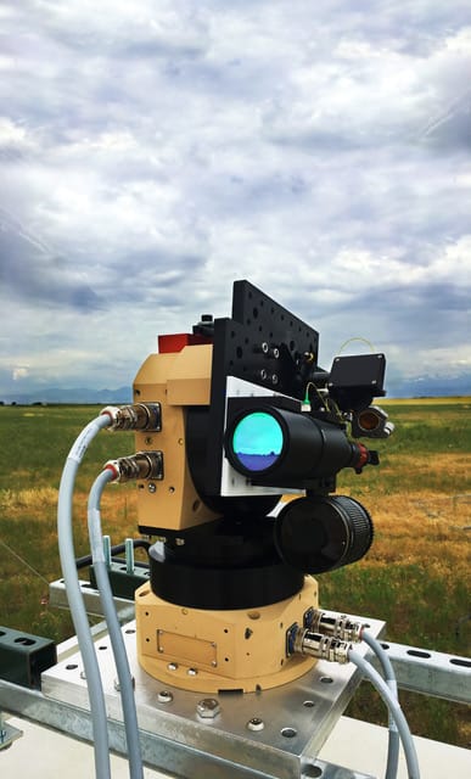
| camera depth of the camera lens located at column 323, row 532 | 1.021 m |
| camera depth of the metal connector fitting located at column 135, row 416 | 0.993 m |
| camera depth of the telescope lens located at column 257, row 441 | 0.934 m |
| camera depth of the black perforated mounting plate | 1.026 m |
